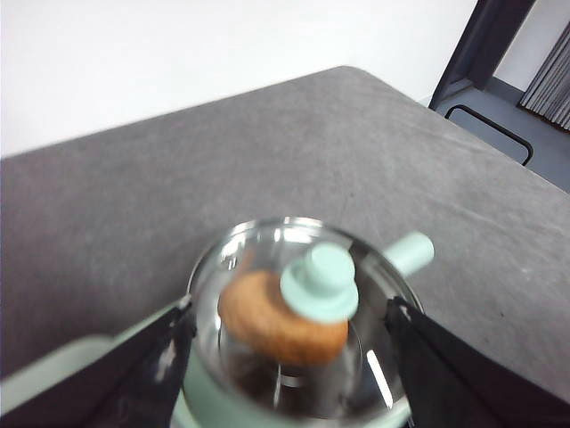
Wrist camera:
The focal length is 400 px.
camera range gap the spot at pixel (384, 217) over the lid at (320, 281) ... 33.8 centimetres
the spot at pixel (422, 195) camera depth ... 62.3 centimetres
camera-to-spot at pixel (167, 53) distance ... 56.2 centimetres
the spot at pixel (199, 53) z distance from camera ... 60.0 centimetres
the spot at pixel (201, 404) depth ... 24.2 centimetres
